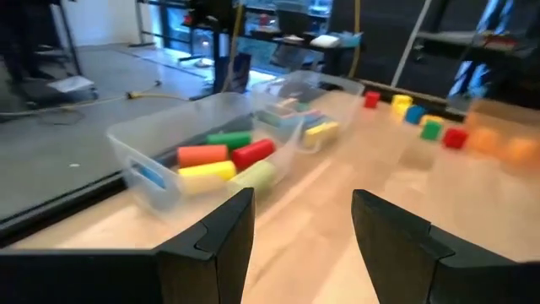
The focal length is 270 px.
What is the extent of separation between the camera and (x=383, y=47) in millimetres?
2758

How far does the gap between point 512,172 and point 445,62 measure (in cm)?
77.7

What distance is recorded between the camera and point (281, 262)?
0.830ft

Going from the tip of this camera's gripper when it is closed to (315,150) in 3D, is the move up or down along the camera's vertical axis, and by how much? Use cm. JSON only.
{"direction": "up", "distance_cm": 2.6}

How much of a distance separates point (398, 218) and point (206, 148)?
0.985 ft

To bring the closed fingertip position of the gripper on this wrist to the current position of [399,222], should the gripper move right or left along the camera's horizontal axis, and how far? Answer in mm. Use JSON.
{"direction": "right", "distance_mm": 25}

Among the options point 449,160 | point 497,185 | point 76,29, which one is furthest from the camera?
point 76,29

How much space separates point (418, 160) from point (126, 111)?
2668mm

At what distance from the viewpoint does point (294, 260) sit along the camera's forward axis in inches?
10.08

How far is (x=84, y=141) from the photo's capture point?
2002 millimetres

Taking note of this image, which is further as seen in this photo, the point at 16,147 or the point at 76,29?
the point at 76,29

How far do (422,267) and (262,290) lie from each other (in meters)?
0.192

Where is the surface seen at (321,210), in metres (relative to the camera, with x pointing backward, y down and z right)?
(-0.320, 0.065, 0.057)

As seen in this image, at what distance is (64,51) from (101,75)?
0.482 m

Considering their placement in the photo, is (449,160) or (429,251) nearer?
(429,251)

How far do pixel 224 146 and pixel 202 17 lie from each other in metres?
2.283

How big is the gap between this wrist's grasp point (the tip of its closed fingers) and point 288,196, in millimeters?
230

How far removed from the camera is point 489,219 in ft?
1.088

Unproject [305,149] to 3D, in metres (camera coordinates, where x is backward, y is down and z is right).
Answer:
(-0.439, -0.010, 0.052)

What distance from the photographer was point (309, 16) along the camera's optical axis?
2166 mm

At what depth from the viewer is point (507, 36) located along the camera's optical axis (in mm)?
802

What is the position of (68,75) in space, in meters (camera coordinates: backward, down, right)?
(-2.866, -0.843, -2.160)

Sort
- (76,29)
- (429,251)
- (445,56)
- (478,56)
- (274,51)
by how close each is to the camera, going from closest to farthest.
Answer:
(429,251), (478,56), (445,56), (274,51), (76,29)

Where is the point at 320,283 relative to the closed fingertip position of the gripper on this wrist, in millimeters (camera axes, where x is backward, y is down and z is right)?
(-128, 93, 32)

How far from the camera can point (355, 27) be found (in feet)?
9.264

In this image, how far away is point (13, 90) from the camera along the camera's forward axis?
2.492m

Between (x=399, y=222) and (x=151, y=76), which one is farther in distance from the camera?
(x=151, y=76)
